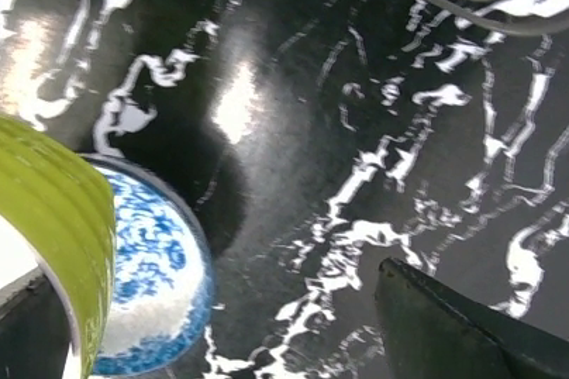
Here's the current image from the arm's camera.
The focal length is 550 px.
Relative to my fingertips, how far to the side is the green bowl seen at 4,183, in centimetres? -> 5.4 cm to the left.
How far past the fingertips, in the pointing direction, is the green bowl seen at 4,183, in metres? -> Roughly 0.007 m.
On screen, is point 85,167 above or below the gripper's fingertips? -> Above.
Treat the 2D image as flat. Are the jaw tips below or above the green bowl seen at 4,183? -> Below.
